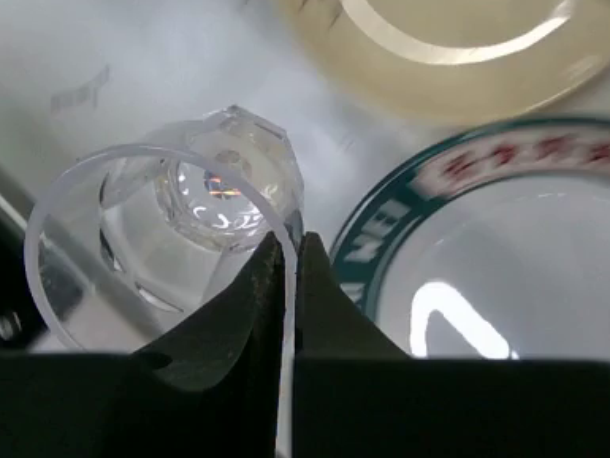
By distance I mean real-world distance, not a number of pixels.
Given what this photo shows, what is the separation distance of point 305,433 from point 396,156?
240mm

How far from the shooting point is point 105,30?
0.948ft

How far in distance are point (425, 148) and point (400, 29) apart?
2.01 inches

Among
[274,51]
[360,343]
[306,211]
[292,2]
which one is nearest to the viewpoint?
[360,343]

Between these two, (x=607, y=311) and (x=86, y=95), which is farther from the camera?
(x=86, y=95)

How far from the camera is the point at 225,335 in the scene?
0.088 m

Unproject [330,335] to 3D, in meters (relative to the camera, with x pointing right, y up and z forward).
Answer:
(0.003, -0.014, 0.087)

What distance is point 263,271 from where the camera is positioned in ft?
0.381

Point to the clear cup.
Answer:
[162,241]

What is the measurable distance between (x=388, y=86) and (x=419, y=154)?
0.030m

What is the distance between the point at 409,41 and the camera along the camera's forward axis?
0.792 ft

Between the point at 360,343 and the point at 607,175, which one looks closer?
the point at 360,343

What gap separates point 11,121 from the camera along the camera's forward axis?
325 millimetres

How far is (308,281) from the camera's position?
11.1 cm

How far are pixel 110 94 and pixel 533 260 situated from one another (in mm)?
210

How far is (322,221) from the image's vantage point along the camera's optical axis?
28.8 centimetres

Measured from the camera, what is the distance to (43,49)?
0.303 m

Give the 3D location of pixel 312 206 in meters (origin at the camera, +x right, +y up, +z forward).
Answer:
(0.004, 0.011, 0.287)
